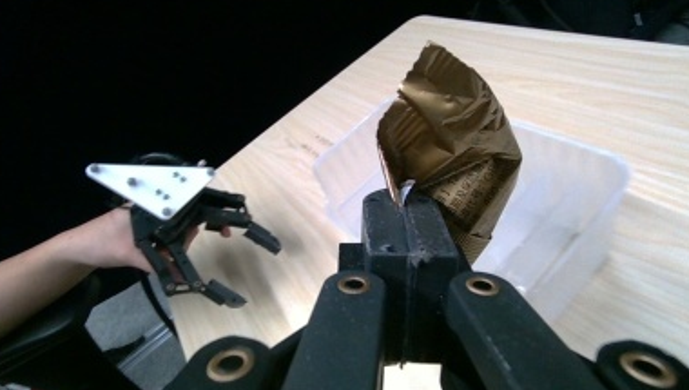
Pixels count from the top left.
Give the depth of the point at (142,222) relative to the camera. Report lengths in mm.
345 millimetres, roughly.
What's the distance from my viewpoint to the point at (403,49)? Report lengths in mm.
It's 624 millimetres away.
Give a pixel on the bag, and its distance along the optical axis in mm.
(450,146), 98 millimetres
camera to the can distance pls
Report lengths in mm.
I'd need a view that shows the can, and this one doesn't.
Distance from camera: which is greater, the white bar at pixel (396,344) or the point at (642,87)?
I can't tell, because I don't see any white bar.
camera to the bin at pixel (572,200) distance pls
Report lengths in mm.
Maybe 300 millimetres.
